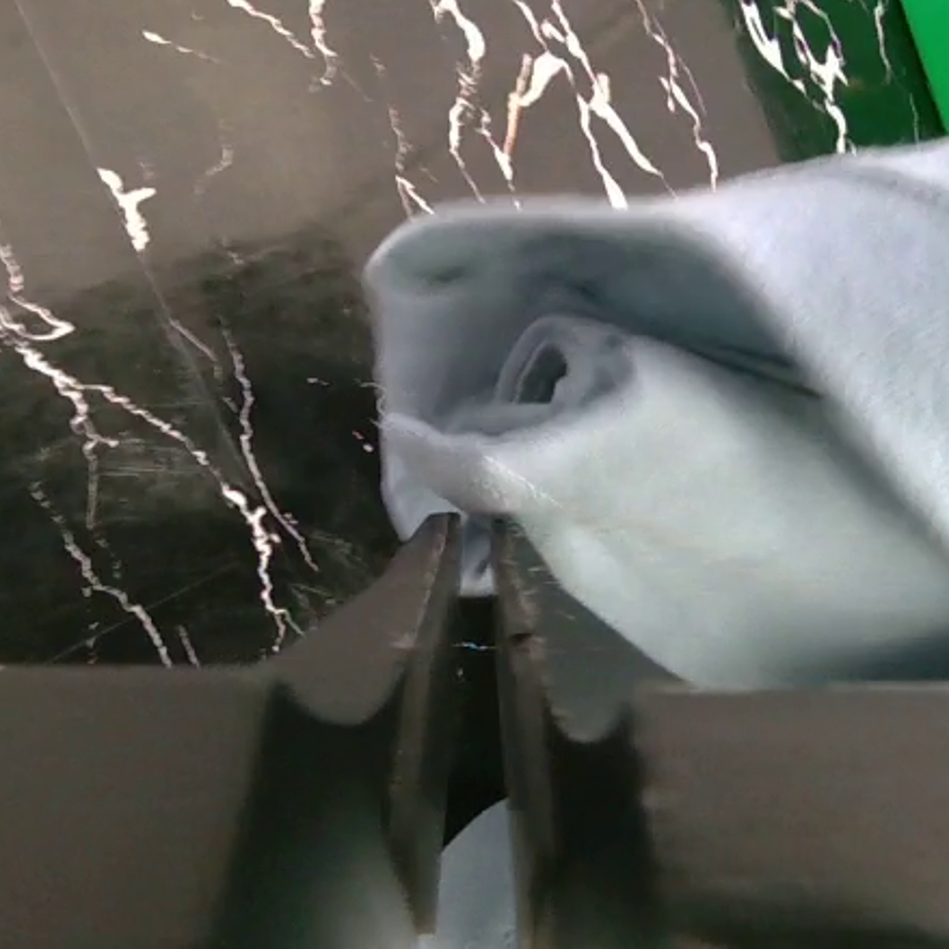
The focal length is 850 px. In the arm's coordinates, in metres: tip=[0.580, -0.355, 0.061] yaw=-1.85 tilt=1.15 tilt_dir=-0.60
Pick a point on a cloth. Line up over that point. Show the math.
Cloth: at (772, 483)
Spot straight below the gripper: (364, 554)
Gap right in the picture ≈ 0.032 m
Gap up in the picture ≈ 0.010 m
Picture right, in the arm's axes = (cos(yaw), sin(yaw)) = (cos(-1.85), sin(-1.85)) = (-0.276, -0.961)
Picture up, in the arm's axes = (-sin(yaw), cos(yaw)) = (0.961, -0.276)
Move = gap right × picture right + gap up × picture up = 0.032 × (-0.276, -0.961) + 0.010 × (0.961, -0.276) = (0.001, -0.034) m
New position = tip + move = (0.580, -0.355) + (0.001, -0.034) = (0.581, -0.389) m
Length of the move = √(0.001² + (-0.034)²) = 0.034 m
Already lined up (within 0.02 m)? 0.034 ≥ 0.02, so no
